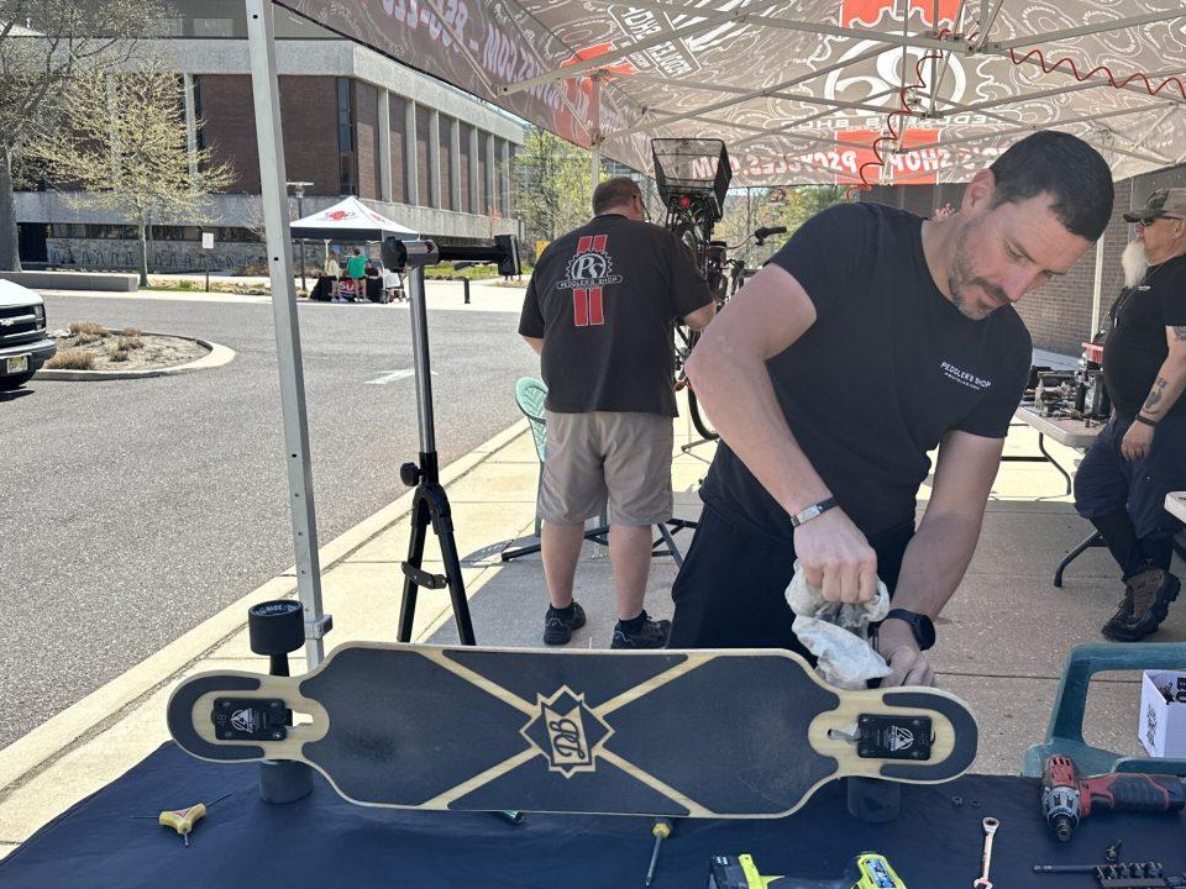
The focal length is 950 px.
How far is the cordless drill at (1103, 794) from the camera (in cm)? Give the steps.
Edge pixels: (1043, 818), (1180, 781)
True span parallel to the image plane ≈ 21.4 cm
Apparent span = √((1180 − 1043)² + (818 − 781)²) = 142 px
Distance = focal length × true span / apparent span = 950 × 21.4 / 142 = 143.2 cm
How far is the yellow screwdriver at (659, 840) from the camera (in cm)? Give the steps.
Edge pixels: (661, 820), (651, 884)
True span parallel to the image plane ≈ 9.4 cm
Apparent span = √((661 − 651)² + (884 − 820)²) = 65 px
Distance = focal length × true span / apparent span = 950 × 9.4 / 65 = 137.4 cm
